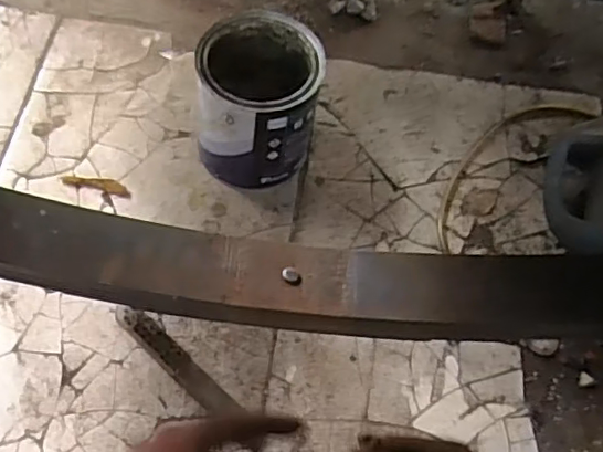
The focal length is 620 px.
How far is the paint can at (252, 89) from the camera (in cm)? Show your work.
Edge pixels: (260, 10), (260, 189)
True size ≈ 22.7 cm
Apparent size = 189 - 10 = 179 px
Depth = focal length · true size / apparent size = 620 · 22.7 / 179 = 78.6 cm
